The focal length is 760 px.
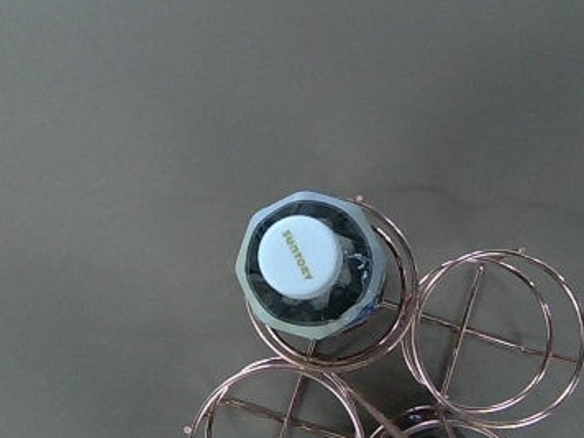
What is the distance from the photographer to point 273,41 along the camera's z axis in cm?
51.8

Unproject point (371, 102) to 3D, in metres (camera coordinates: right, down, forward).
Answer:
(0.054, -0.079, 0.511)

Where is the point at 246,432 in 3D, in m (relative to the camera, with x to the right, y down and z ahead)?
(-0.028, 0.135, 0.488)

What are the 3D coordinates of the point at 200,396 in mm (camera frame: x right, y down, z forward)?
(-58, 113, 492)

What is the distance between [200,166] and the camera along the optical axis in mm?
509

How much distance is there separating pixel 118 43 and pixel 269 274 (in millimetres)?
266

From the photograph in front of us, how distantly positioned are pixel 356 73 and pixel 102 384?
263 mm

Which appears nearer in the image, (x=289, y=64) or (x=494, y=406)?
(x=494, y=406)

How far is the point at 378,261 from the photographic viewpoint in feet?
1.157

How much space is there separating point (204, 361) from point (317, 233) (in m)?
0.205

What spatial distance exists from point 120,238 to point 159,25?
147 millimetres

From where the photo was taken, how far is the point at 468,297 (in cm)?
49.4

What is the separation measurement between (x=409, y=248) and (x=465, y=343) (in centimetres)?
7.1

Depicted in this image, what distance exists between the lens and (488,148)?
19.89 inches

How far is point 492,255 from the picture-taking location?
495 millimetres

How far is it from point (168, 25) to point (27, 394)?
25.8cm

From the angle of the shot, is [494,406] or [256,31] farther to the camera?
[256,31]

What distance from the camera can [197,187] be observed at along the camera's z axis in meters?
0.507

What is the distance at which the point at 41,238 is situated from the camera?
50.6 cm

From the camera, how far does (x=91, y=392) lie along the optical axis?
493 millimetres
